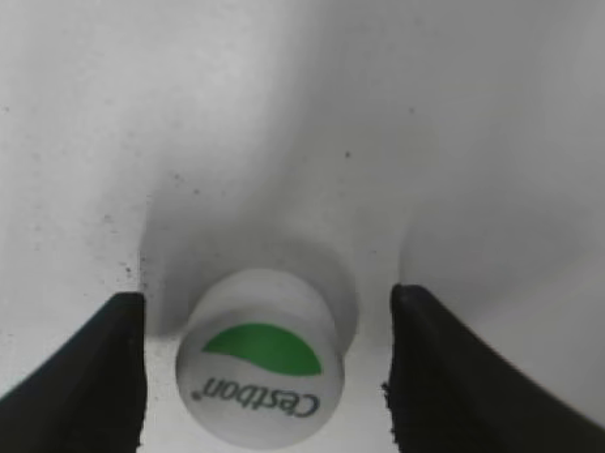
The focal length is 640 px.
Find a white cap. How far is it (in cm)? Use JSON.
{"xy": [260, 374], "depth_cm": 11.4}
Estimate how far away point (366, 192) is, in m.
0.117
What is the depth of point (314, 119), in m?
0.113
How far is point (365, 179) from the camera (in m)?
0.116
